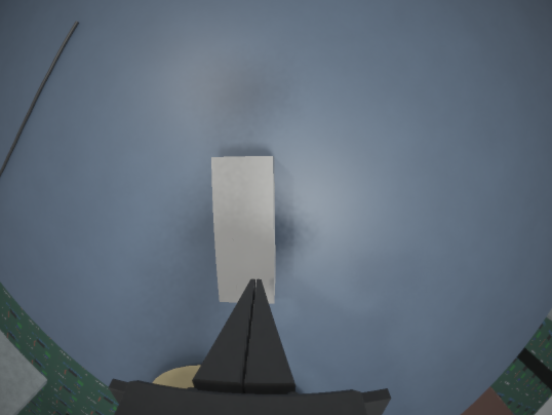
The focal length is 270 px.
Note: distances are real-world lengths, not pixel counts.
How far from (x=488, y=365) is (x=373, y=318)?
258mm

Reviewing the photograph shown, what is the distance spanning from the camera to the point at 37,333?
134.8 centimetres

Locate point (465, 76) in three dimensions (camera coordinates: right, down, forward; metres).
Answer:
(0.203, -0.137, 0.221)

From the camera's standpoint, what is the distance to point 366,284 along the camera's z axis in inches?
10.25

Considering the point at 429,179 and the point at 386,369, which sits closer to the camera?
the point at 429,179

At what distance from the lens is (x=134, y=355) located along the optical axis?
0.28 metres

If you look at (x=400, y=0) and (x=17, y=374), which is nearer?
(x=400, y=0)

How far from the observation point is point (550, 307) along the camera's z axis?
271 millimetres

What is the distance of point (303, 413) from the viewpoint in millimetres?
66

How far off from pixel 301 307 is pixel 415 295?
126 millimetres

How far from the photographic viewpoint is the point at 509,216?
0.808 ft

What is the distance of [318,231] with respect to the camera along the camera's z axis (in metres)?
0.25

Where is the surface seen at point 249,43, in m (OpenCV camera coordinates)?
(-0.024, -0.151, 0.222)

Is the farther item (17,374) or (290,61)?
(17,374)

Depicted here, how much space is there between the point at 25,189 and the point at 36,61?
0.17 metres

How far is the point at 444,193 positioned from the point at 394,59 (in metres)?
0.14

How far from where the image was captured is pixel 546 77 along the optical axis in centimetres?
21.3
